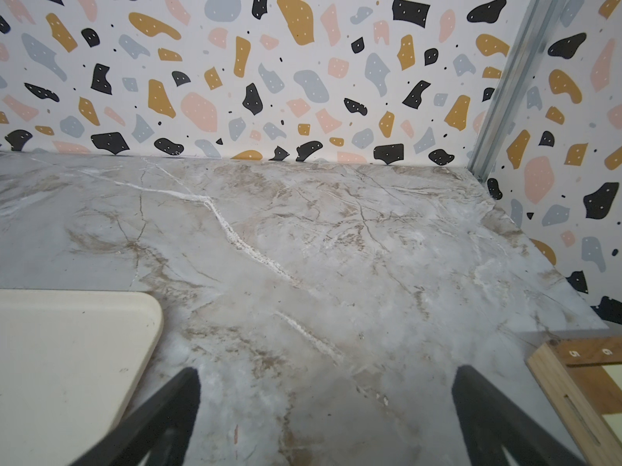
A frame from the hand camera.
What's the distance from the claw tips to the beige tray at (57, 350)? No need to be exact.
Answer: 22 cm.
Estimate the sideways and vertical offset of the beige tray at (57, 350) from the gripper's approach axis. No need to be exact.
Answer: Left by 20 cm, down by 7 cm.
